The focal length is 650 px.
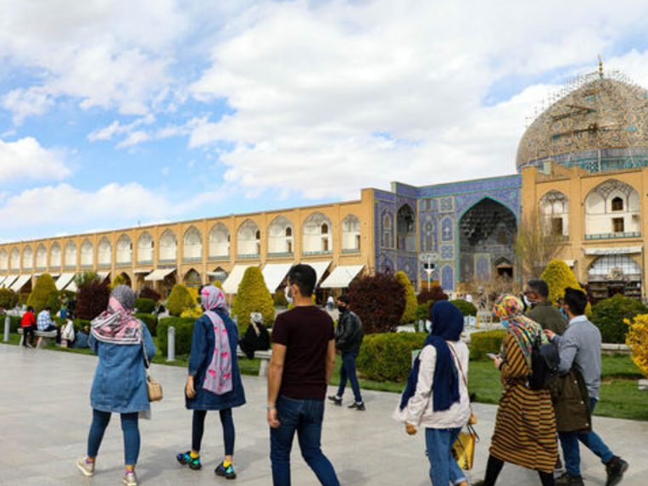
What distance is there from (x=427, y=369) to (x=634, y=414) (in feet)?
15.1

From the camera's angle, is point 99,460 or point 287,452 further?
point 99,460

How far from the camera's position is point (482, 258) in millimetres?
39910

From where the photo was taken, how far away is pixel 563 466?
4751 millimetres

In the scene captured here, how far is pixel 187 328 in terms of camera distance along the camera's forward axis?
1302 centimetres

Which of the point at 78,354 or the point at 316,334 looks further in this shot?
the point at 78,354

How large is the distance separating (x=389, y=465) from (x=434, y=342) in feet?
5.15

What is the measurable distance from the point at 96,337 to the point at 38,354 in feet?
33.5

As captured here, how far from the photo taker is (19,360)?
11.8 meters

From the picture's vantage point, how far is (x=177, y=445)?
5196mm

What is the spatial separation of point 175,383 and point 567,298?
6121mm

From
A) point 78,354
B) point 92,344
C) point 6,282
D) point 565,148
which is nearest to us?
point 92,344

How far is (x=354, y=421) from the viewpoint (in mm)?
6486

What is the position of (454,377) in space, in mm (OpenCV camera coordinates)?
(711, 741, 3648)

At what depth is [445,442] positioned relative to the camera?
3.65m

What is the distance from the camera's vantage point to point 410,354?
31.2 feet

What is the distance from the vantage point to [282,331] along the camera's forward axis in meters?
3.28

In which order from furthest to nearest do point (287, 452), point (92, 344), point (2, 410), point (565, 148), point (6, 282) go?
point (6, 282) > point (565, 148) > point (2, 410) > point (92, 344) > point (287, 452)

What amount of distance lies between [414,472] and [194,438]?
1560 mm

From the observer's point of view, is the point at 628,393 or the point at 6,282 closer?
the point at 628,393

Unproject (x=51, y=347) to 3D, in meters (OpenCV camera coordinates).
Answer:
(-6.33, 2.43, 14.57)

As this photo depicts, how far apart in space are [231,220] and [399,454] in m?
40.5

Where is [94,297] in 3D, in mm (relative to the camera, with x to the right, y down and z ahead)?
(-6552, 1553, 18053)
